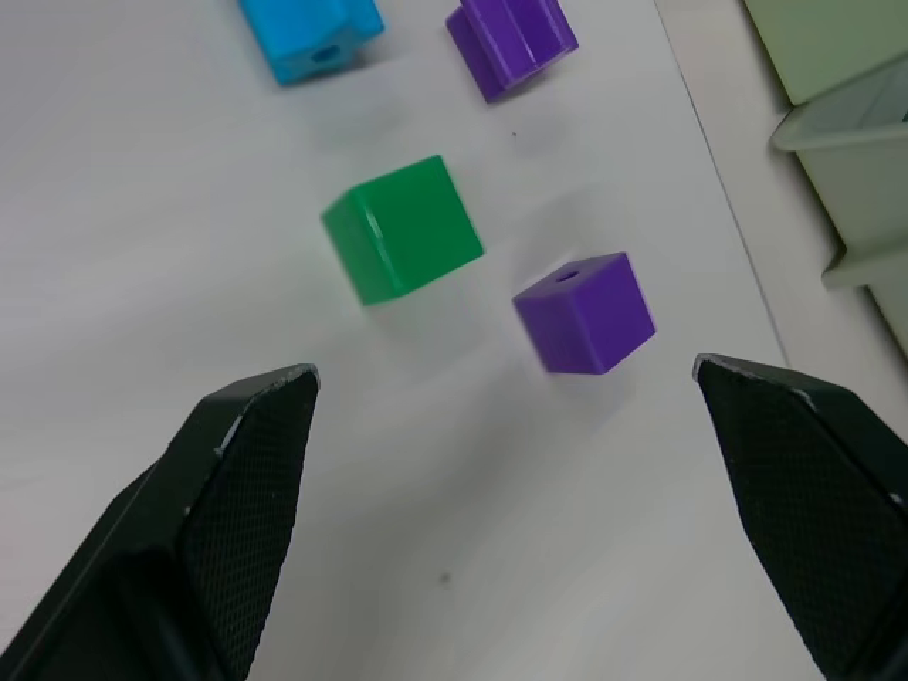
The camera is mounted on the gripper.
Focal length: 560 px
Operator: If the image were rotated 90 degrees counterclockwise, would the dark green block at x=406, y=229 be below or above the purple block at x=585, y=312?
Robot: below
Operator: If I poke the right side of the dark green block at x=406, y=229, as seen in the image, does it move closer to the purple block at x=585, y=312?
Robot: no
